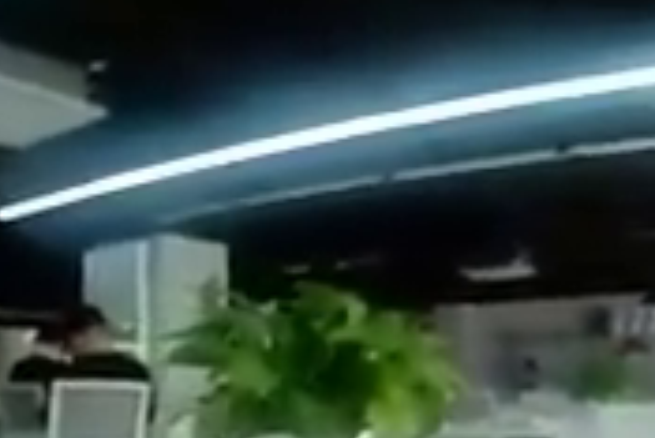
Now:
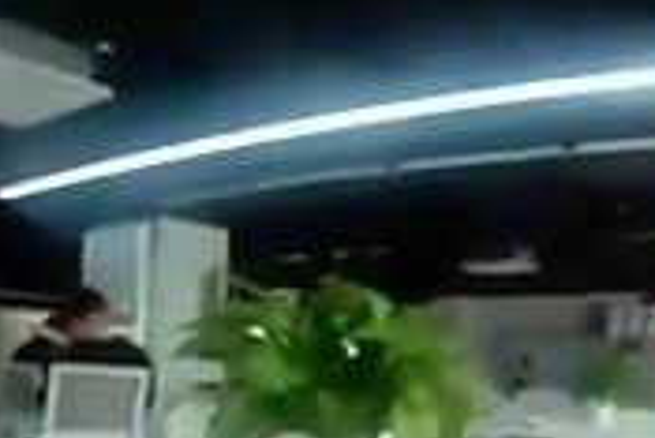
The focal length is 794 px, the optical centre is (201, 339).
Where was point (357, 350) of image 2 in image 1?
[335, 351]
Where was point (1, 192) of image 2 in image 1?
[1, 213]
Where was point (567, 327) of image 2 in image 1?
[569, 330]
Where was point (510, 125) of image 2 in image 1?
[502, 131]
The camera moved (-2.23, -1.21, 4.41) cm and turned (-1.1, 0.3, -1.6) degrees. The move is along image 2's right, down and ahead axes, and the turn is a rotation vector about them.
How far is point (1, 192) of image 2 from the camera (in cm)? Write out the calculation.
Match in image 1: (1, 213)
Lens distortion: too large to triangulate
Depth by eye: about 514.1 cm
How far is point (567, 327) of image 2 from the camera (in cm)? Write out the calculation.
Match in image 1: (569, 330)
Lens distortion: too large to triangulate
Depth by eye: about 474.1 cm
